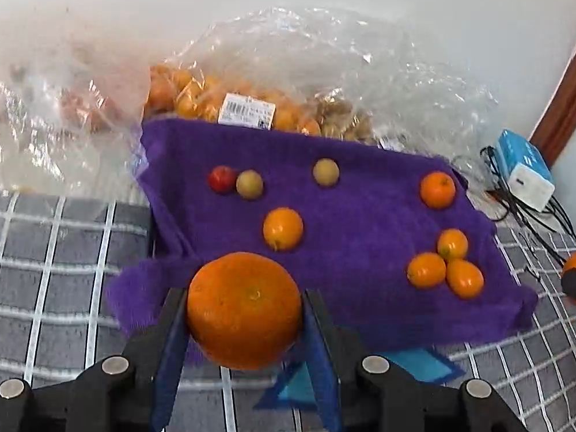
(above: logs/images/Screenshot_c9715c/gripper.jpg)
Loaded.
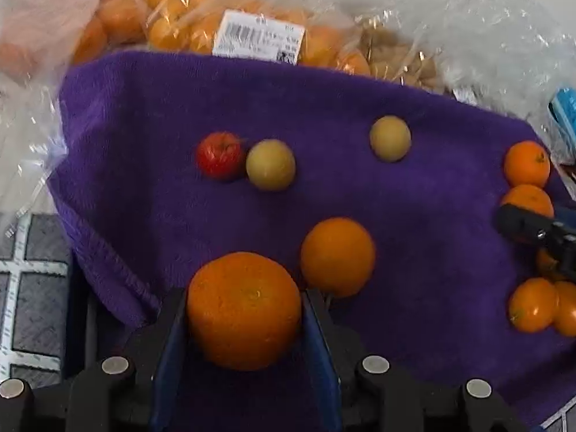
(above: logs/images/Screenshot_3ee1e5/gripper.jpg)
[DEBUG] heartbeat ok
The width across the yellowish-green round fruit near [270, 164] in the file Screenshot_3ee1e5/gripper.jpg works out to 2.4 centimeters.
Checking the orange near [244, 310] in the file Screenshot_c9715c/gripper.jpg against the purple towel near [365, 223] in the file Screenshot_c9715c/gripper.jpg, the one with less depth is the orange.
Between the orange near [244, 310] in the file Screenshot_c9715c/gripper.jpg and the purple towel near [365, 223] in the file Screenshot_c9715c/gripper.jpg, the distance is 24.7 centimeters.
